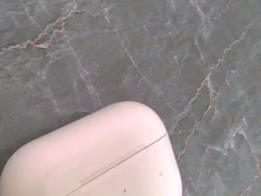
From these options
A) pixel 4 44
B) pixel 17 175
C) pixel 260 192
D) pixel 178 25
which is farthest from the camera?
pixel 260 192

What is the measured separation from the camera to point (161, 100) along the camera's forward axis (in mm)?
145

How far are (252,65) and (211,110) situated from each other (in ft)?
0.155

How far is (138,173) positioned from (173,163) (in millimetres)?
18

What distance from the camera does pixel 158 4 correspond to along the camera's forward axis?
0.155 metres

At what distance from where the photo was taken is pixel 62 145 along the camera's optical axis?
0.295 ft

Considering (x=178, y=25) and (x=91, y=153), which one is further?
(x=178, y=25)

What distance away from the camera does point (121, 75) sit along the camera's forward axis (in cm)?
13.3

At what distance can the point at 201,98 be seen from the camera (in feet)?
0.534

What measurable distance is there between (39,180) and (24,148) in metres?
0.011

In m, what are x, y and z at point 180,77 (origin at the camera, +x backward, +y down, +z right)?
(-0.155, -0.008, 0.021)

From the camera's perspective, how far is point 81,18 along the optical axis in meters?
0.125

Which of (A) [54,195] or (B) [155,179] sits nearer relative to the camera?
(A) [54,195]

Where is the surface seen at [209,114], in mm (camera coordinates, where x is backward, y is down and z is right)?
(-164, 8, 36)

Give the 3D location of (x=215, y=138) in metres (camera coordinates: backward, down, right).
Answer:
(-0.164, 0.019, 0.039)

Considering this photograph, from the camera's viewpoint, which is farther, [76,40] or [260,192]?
[260,192]

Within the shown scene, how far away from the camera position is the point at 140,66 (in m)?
0.141

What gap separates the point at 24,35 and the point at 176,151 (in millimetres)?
77

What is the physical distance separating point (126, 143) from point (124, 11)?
62 millimetres

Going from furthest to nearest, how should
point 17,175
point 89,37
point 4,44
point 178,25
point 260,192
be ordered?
point 260,192 > point 178,25 > point 89,37 > point 4,44 > point 17,175

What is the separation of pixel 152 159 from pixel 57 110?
1.37 inches

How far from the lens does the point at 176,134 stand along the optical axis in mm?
147

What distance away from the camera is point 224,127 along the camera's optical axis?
0.560 feet
